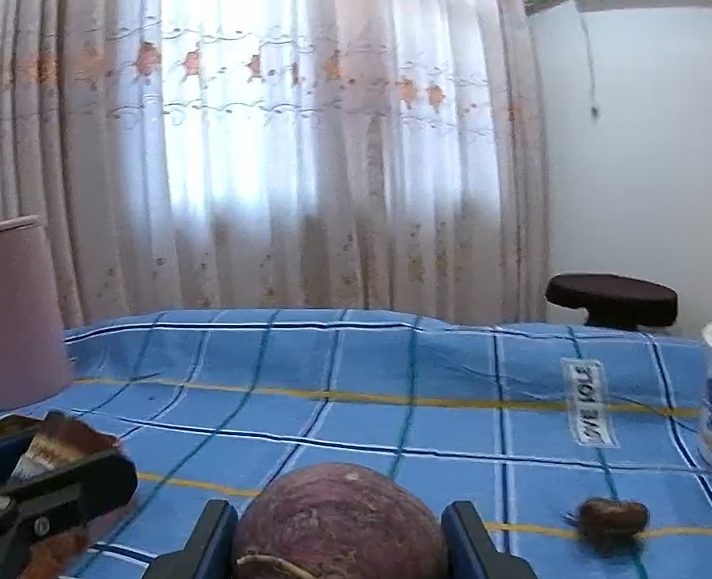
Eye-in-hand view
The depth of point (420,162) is 183.0 cm.
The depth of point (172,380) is 48.8 cm.
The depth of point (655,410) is 35.4 cm.
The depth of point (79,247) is 105.8 cm.
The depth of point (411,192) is 180.2 cm.
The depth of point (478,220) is 213.1 cm.
